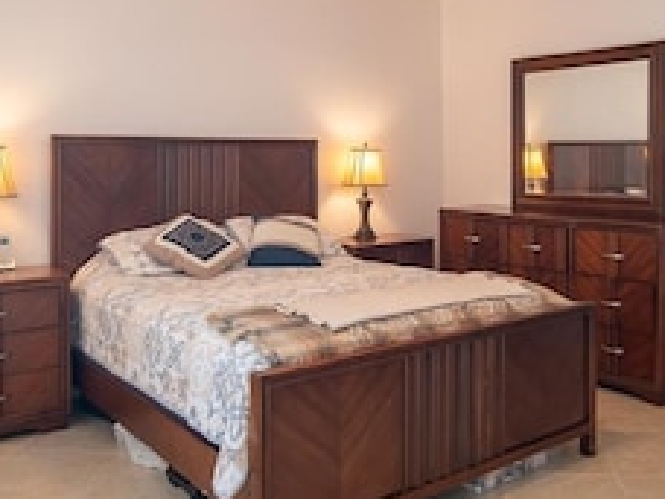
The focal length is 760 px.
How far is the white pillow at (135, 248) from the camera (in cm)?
412.1
